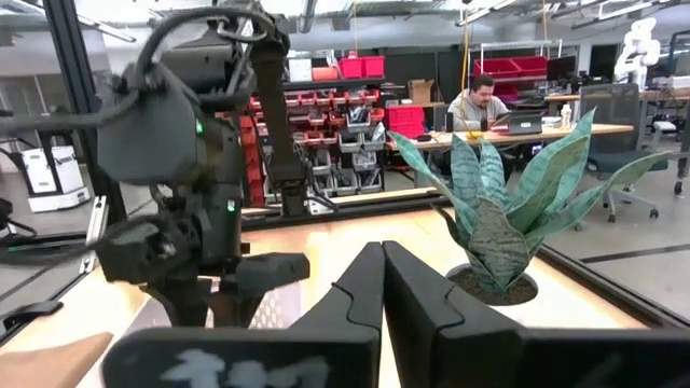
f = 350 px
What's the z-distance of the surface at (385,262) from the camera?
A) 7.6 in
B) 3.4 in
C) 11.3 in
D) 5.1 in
B
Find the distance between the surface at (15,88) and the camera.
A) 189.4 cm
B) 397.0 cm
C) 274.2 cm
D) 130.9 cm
B
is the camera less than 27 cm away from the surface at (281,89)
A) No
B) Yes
A
